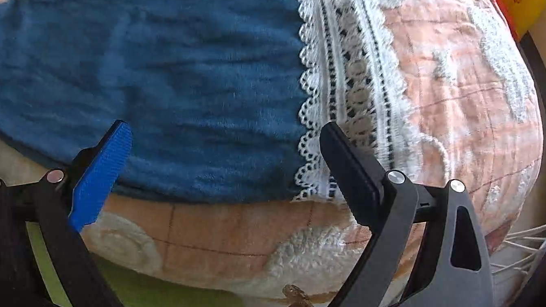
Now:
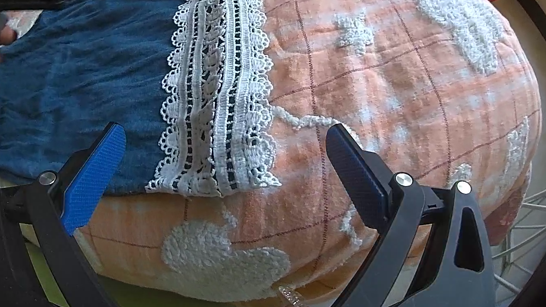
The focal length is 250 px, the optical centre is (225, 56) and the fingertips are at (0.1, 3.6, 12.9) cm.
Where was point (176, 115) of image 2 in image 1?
[317, 119]
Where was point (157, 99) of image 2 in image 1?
[296, 100]
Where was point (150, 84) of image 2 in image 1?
[286, 81]
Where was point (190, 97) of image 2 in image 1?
[333, 103]
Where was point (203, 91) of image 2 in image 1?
[348, 99]
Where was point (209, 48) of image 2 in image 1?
[350, 55]
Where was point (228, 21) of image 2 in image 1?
[366, 32]
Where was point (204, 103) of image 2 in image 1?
[350, 111]
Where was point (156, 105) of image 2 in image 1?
[294, 105]
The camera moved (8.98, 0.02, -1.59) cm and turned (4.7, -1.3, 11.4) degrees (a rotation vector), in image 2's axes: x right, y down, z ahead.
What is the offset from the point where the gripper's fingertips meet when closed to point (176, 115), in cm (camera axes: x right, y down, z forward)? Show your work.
Match in image 1: (317, 119)
Lens distortion: small
With the camera's turn undone = (317, 119) rotated by (-4.7, 1.3, -11.4) degrees = (339, 121)
Disparity in x = 339 - 176 = 163 px
Pixels from centre = 339 - 225 = 114 px
Depth = (focal length · move right - pixels from centre · move ahead) / disparity = (250 · 8.98 - 114 · (-1.59)) / 163 = (2245 - (-181.26)) / 163 = 2426.26 / 163 = 14.9 cm
Right of the camera = (x - centre x) · depth / focal length = (176 - 225) · 14.9 / 250 = -2.9 cm
Down from the camera = (y - centre y) · depth / focal length = (115 - 56) · 14.9 / 250 = 3.5 cm
Offset = (right, down, depth) - fingertips = (-2.9, 3.5, 14.9) - (0.1, 3.6, 12.9) = (-3.0, -0.1, 2.0) cm
Would closing now pinch that exact spot? no
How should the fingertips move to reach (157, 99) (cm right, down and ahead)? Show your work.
Match in image 1: (296, 100)
Lens distortion: small
With the camera's turn undone = (296, 100) rotated by (-4.7, 1.3, -11.4) degrees = (313, 106)
Disparity in x = 313 - 157 = 156 px
Pixels from centre = 313 - 225 = 88 px
Depth = (focal length · move right - pixels from centre · move ahead) / disparity = (250 · 8.98 - 88 · (-1.59)) / 156 = (2245 - (-139.92)) / 156 = 2384.92 / 156 = 15.3 cm
Right of the camera ≈ -4.3 cm
Down from the camera ≈ 2.7 cm
Offset = (right, down, depth) - fingertips = (-4.3, 2.7, 15.3) - (0.1, 3.6, 12.9) = (-4.4, -0.9, 2.4) cm
Would closing now pinch that exact spot? no
